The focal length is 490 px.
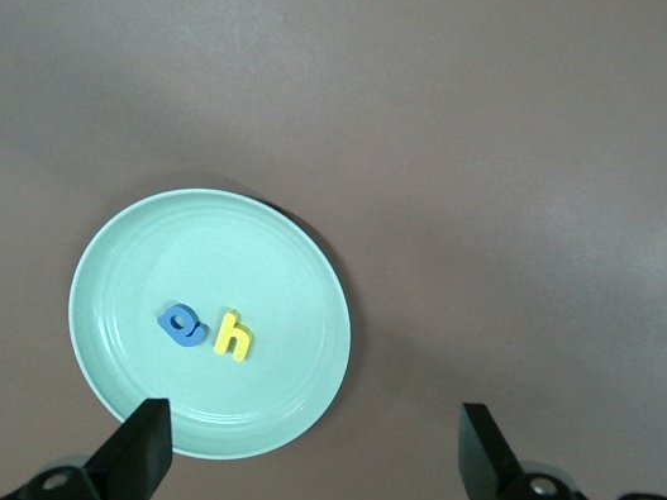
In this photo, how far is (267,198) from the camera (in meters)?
0.347

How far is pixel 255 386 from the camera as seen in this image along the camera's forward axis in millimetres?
373

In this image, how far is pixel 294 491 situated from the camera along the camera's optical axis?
0.398 meters

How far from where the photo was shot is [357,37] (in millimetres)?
318

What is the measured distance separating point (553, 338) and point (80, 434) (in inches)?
14.91

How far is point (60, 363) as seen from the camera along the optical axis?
15.37 inches

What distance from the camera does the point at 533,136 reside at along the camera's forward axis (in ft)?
1.058

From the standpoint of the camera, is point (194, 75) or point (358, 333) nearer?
point (194, 75)

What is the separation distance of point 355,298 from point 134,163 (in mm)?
184

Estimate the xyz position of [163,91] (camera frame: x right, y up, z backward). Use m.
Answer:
(-0.116, 0.109, -0.336)

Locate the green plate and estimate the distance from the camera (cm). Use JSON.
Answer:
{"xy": [306, 275], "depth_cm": 34.8}

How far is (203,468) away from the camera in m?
0.401

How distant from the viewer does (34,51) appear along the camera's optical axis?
0.337 metres

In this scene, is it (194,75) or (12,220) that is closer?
(194,75)

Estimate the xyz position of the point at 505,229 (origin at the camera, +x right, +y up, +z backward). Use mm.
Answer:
(120, 14, -338)

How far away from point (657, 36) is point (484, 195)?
14.7 cm

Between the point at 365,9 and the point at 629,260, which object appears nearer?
the point at 365,9

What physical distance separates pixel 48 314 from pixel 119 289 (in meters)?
0.068
